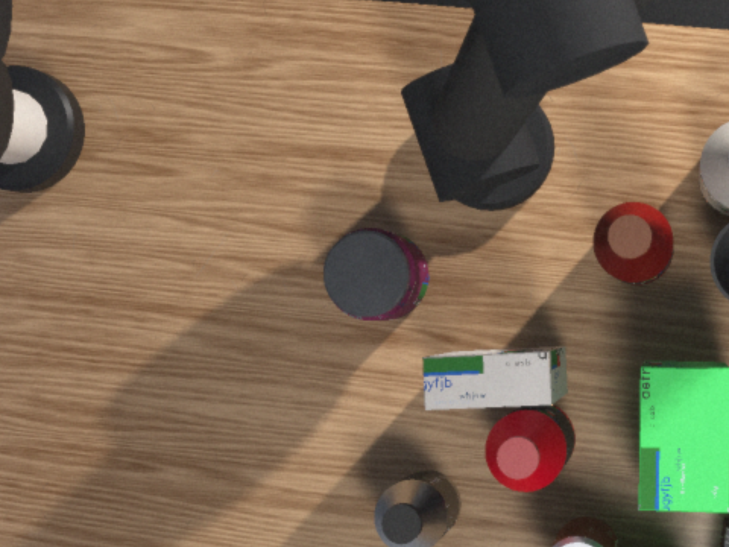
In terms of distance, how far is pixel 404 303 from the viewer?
4.433 ft

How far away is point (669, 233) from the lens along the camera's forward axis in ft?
4.10

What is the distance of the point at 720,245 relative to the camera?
1.31 m

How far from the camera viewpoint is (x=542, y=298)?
1.41m

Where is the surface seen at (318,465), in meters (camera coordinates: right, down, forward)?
(-0.039, 0.162, 1.442)

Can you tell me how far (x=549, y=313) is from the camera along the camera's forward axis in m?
1.41

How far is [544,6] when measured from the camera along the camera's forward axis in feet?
2.81

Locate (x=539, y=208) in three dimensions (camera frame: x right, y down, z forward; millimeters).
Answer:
(146, -54, 1413)

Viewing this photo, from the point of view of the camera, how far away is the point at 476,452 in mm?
1418

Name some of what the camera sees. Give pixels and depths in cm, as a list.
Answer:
- box (495, 377): 122.9 cm

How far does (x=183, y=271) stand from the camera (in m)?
1.47
